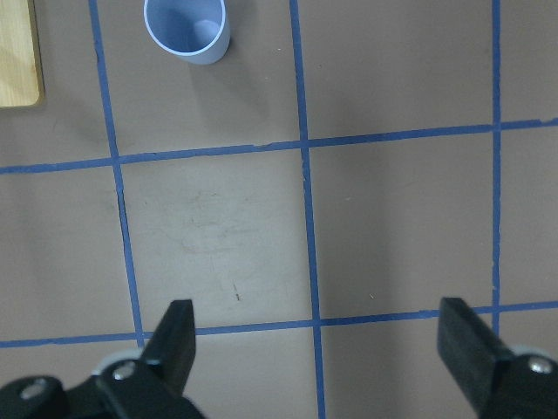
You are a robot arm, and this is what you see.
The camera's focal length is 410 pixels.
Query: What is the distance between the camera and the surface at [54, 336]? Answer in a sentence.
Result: The surface at [54, 336] lies at roughly 55.2 centimeters from the camera.
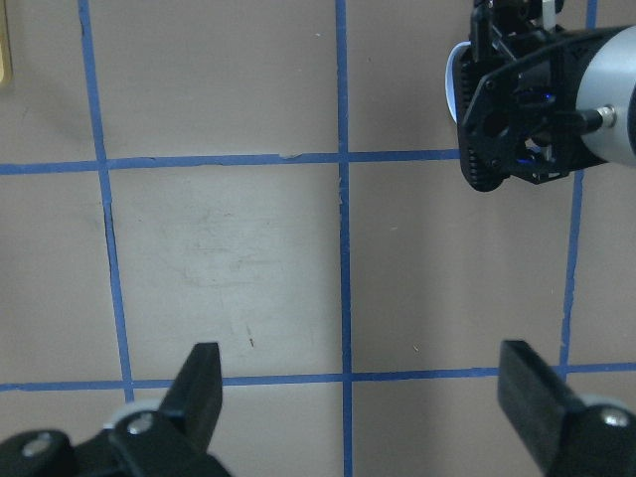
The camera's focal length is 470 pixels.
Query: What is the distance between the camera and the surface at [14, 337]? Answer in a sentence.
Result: The surface at [14, 337] lies at roughly 49.3 centimeters from the camera.
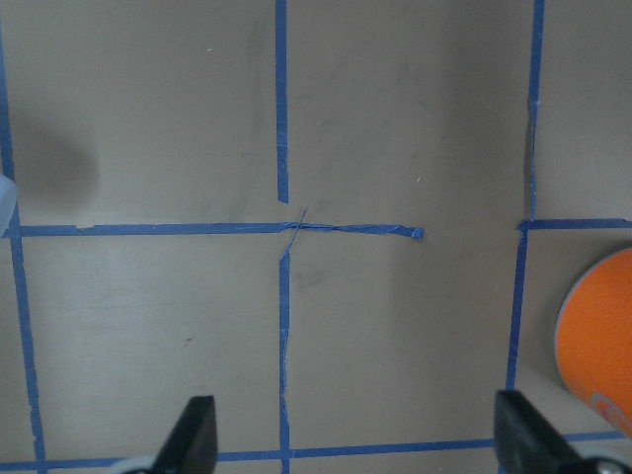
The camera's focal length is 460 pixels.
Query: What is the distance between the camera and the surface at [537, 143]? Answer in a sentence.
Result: The surface at [537, 143] lies at roughly 44.0 centimeters from the camera.
